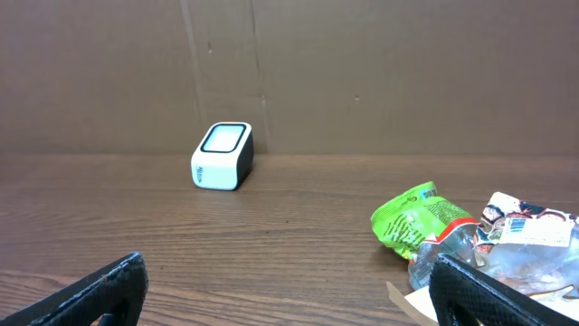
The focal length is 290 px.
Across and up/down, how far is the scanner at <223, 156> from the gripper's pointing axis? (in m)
Left 0.114 m, down 0.133 m.
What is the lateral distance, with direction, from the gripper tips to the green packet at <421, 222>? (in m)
Right 0.153 m.
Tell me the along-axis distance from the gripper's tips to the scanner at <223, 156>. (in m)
0.397 m.
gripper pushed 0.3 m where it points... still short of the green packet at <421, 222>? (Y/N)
N.
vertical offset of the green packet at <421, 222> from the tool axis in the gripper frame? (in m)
Down 0.132 m.
